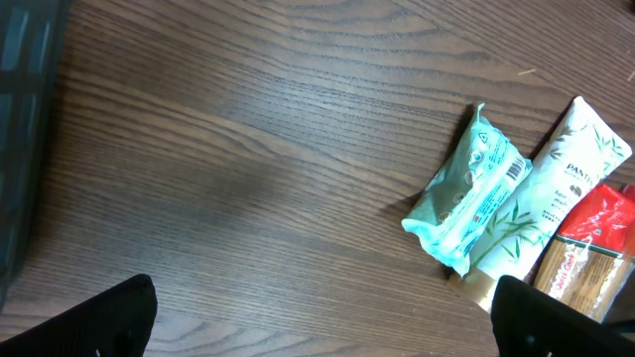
1. tool tip to the green packet near 479,177, distance please
21.5 centimeters
2. L/R offset to the cream tube near 582,153 from the tips?
24.0 centimeters to the right
3. if the hand moves 13 centimeters straight ahead, does it still fall short of the cream tube near 582,153
(yes/no)
yes
